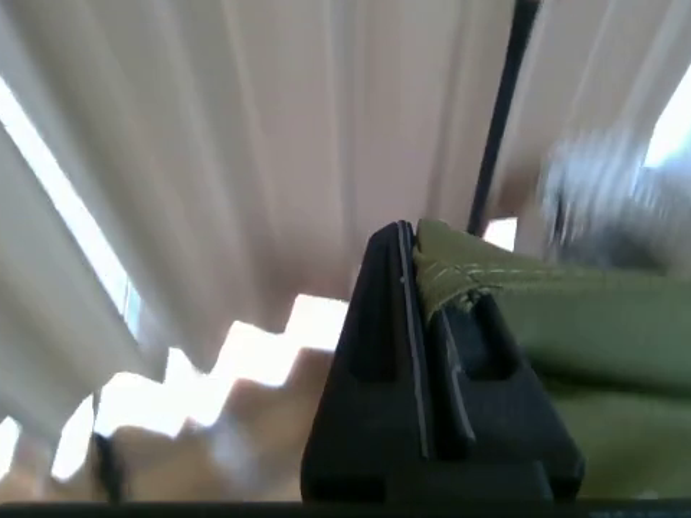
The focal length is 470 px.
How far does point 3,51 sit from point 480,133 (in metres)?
0.75

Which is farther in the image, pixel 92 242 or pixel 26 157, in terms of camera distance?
pixel 92 242

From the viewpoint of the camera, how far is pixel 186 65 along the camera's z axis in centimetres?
60.3

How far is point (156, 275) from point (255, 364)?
378mm

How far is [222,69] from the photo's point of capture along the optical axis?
648mm

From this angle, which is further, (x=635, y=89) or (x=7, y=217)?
(x=635, y=89)

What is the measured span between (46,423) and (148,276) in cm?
40.6

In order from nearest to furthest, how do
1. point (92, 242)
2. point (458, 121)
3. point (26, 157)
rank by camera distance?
point (26, 157) < point (92, 242) < point (458, 121)

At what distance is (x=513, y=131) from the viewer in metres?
0.97

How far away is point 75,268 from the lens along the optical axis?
2.445ft

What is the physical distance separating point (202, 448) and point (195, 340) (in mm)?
229

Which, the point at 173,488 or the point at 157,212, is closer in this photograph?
the point at 157,212

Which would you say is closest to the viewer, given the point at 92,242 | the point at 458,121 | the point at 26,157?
the point at 26,157

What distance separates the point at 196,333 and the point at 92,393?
0.831 feet

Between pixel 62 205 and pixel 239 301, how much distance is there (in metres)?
0.39

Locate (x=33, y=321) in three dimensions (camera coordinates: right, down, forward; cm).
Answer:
(-51.9, 10.4, 81.5)

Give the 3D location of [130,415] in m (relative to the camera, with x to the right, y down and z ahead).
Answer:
(-0.466, 0.339, 1.048)

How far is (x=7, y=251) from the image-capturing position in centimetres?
71.0

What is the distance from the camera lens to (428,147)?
90.8 centimetres

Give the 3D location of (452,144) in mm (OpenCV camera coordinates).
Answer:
(214, -230, 927)

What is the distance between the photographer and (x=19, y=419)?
0.92 metres

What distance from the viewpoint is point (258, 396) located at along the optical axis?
3.501 feet

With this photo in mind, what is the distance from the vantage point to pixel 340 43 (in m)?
0.68
